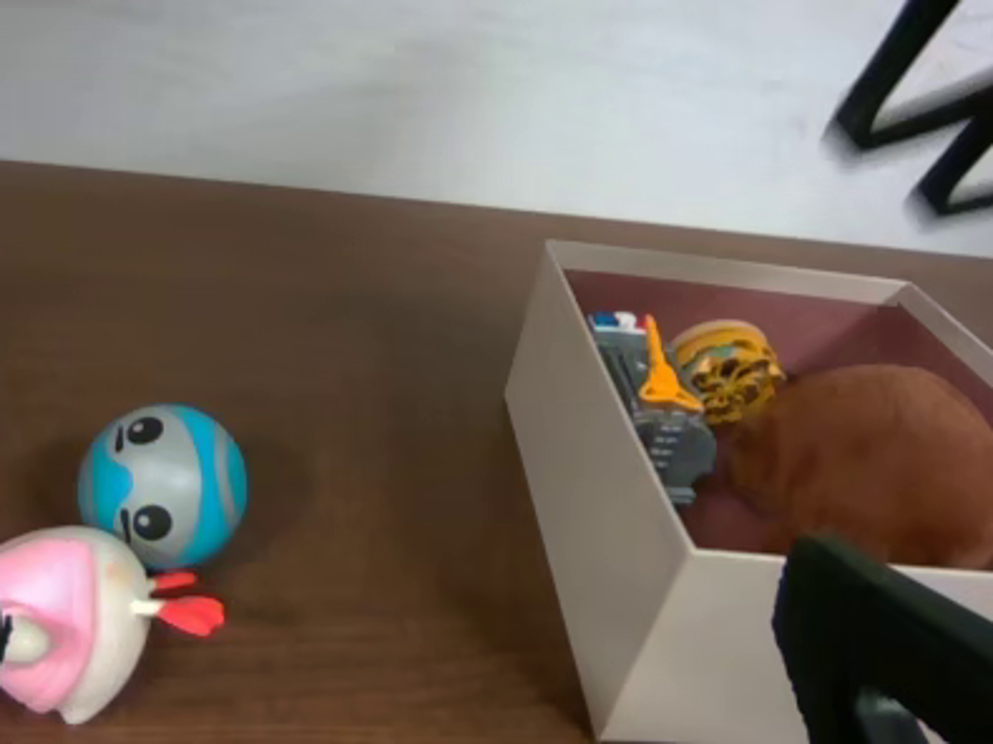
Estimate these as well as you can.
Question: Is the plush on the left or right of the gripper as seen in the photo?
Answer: Right

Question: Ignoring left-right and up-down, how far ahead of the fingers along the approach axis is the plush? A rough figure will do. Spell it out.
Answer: Eighteen centimetres

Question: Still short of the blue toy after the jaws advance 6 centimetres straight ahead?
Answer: Yep

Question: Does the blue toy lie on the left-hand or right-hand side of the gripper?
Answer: Left

